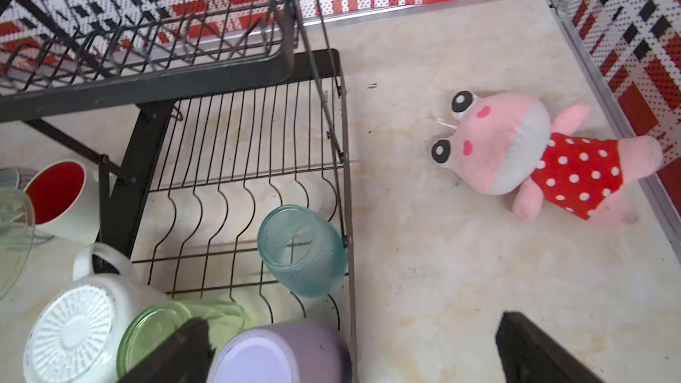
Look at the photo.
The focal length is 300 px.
I need to center on the red dotted dress at [582, 174]. Shift left or right? Tell me briefly.
Answer:
Right for the red dotted dress at [582, 174].
How far forward is the red dotted dress at [582, 174], measured from the fingertips along where the gripper points? (in millimetres) Tell me briefly.
Answer:
Roughly 213 mm.
